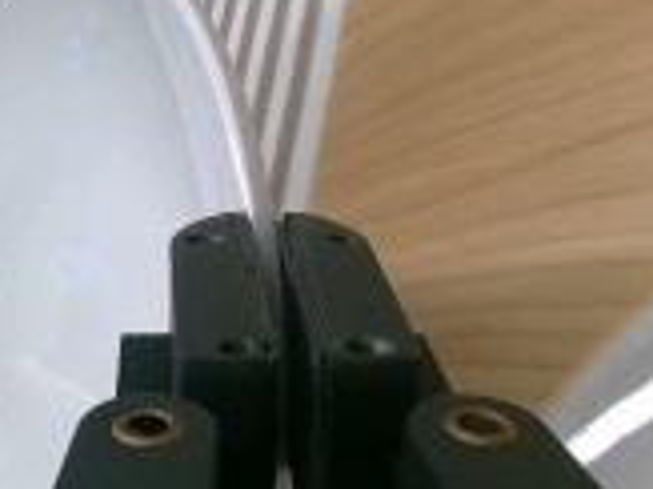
<question>Taking 0.1 m as the threshold, is the spot at pixel (538, 478) beyond it from the camera?
a) No b) Yes</question>
<answer>a</answer>
<question>Is the plate near (46, 254) further away from the camera than the spot at pixel (418, 426)?
a) No b) Yes</question>
<answer>b</answer>
<question>The plate near (46, 254) and the spot at pixel (330, 254): distance?
a) 0.265 m b) 0.127 m</question>
<answer>b</answer>
<question>Range to the spot at pixel (330, 254)?
a) 0.095 m b) 0.177 m</question>
<answer>a</answer>
<question>What is the distance between the spot at pixel (90, 386) and the spot at pixel (538, 478), measured point to point?
a) 0.135 m b) 0.278 m c) 0.399 m d) 0.193 m</question>
<answer>a</answer>
<question>Find the real distance, not the image one, between the spot at pixel (114, 270) and the spot at pixel (10, 446).
a) 0.053 m b) 0.032 m</question>
<answer>a</answer>
<question>camera to the spot at pixel (90, 386) distance pls
a) 0.060 m b) 0.182 m c) 0.034 m d) 0.104 m</question>
<answer>b</answer>
